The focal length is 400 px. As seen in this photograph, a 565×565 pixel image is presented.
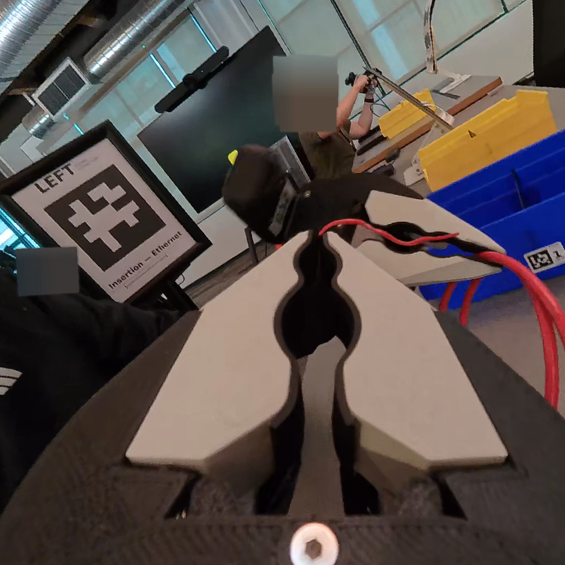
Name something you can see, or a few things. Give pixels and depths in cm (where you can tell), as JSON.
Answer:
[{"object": "yellow bin", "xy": [488, 137], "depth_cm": 82.8}, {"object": "framed sign", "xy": [101, 215], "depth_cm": 81.1}, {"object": "person", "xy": [330, 138]}]

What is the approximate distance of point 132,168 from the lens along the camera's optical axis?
32.70 inches

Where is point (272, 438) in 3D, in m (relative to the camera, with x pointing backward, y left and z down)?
(-0.070, 0.001, 0.027)

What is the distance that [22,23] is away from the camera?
124.87 inches

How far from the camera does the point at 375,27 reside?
4.513m

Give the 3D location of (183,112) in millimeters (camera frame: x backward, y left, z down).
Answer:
(-3957, 925, -1662)

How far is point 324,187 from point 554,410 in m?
0.264

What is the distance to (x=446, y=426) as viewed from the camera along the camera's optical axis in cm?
6.7

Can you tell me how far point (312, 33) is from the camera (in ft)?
15.335

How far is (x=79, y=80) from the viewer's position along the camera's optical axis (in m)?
4.571

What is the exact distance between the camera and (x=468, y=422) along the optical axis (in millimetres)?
67

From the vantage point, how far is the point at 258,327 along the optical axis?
9.1 cm
